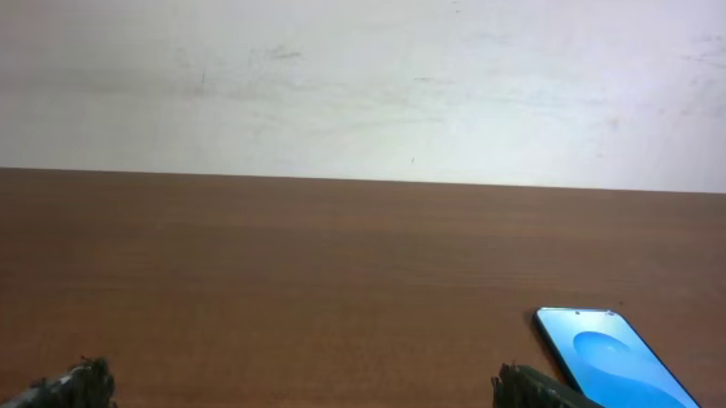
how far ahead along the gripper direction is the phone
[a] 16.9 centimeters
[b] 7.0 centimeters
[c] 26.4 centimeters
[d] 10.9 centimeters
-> a
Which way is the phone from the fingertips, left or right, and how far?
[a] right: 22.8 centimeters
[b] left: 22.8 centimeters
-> a
